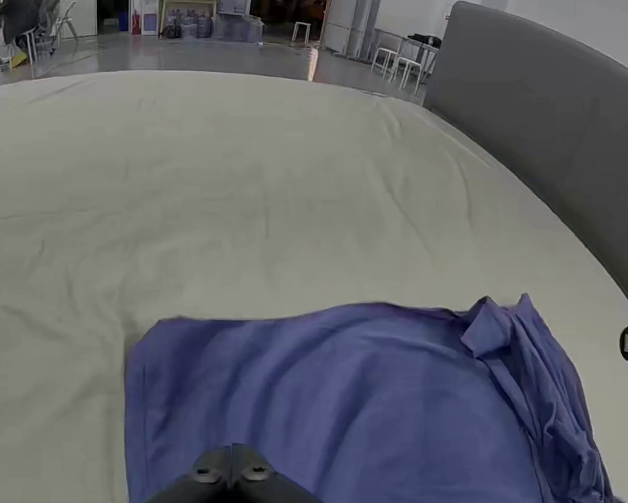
* **more remote of the spot at pixel (68, 63) and the spot at pixel (272, 19):** spot at pixel (272, 19)
* **the spot at pixel (112, 360) z distance from camera (inches):** 10
* **the spot at pixel (352, 181) vs the spot at pixel (18, 359) depth delta (inches):** 16
* **the spot at pixel (161, 143) observed depth (inches):** 23
* **the spot at pixel (457, 67) depth value (inches):** 48
